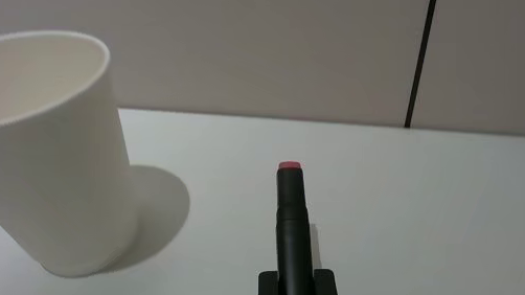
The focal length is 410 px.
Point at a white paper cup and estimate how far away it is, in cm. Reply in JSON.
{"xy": [41, 157], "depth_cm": 18.4}
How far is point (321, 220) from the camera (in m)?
0.272
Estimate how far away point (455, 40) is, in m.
0.287
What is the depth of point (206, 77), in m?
0.342
